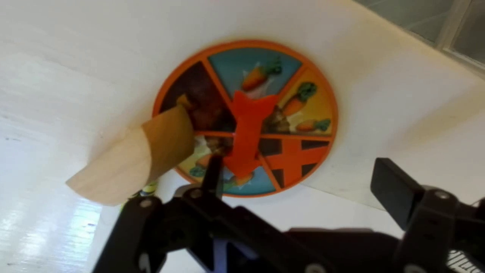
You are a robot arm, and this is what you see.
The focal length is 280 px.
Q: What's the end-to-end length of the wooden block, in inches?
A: 2.5 in end to end.
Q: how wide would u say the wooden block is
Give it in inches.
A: 0.9 in, roughly.
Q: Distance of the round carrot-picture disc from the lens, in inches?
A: That's 5.1 in.
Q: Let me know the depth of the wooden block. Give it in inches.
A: Looks like 5.0 in.
